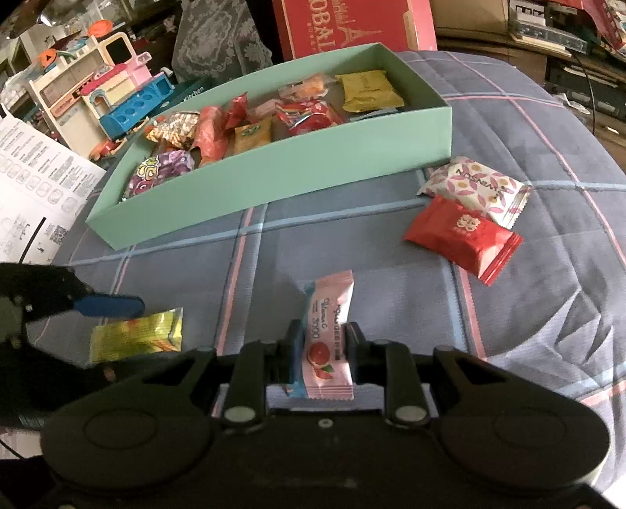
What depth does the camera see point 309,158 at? Looks like 221 mm.
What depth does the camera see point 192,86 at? Looks like 822 mm.
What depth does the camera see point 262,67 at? Looks like 813 mm.
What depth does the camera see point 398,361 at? Looks like 80 mm.
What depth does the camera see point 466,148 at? Looks like 237 mm.
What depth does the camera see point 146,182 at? Looks like 280 mm.
